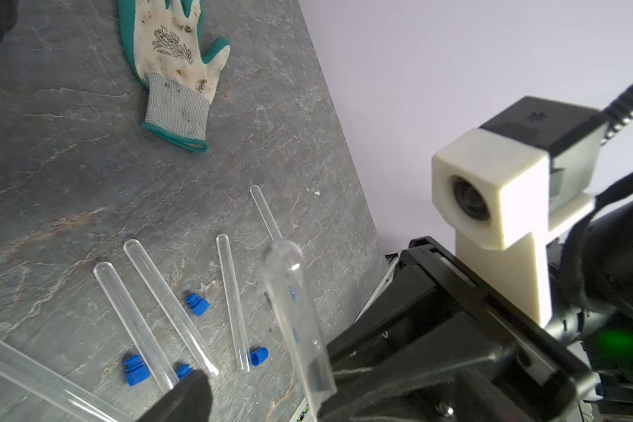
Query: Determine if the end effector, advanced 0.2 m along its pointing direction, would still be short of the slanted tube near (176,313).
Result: no
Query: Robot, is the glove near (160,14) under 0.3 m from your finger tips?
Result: no
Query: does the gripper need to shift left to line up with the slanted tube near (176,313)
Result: yes
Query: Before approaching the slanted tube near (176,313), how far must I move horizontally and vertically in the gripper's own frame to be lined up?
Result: 0.145 m to the left / 0.101 m down
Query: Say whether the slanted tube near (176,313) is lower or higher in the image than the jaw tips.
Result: higher
